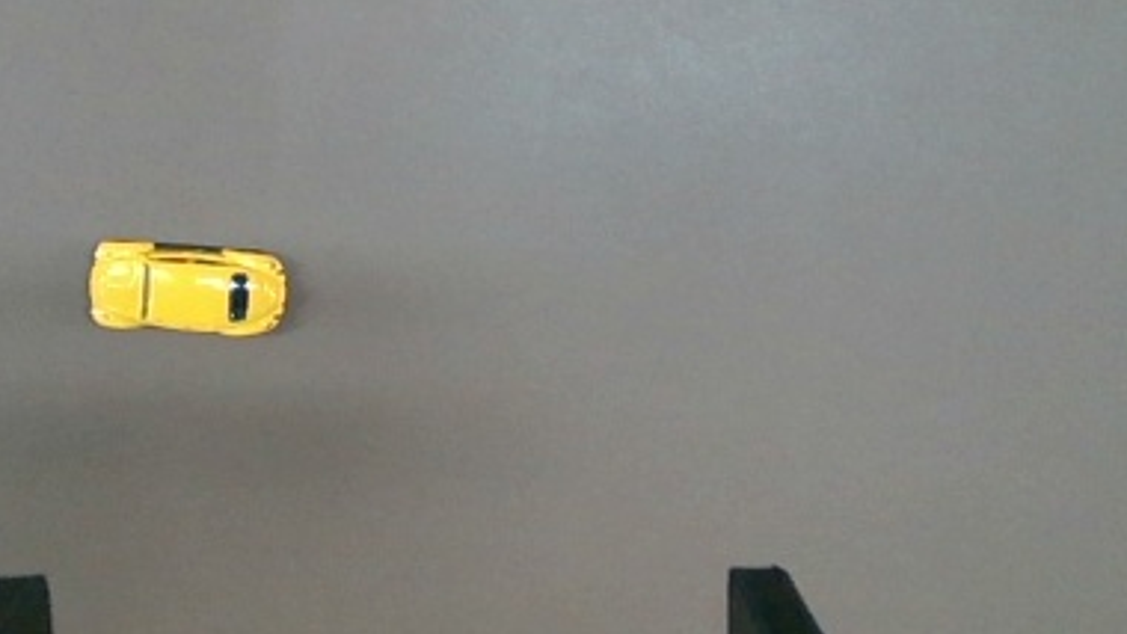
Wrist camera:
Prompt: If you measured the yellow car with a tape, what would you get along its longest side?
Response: 103mm

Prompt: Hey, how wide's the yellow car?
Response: 44mm

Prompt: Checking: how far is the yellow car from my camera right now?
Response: 602mm

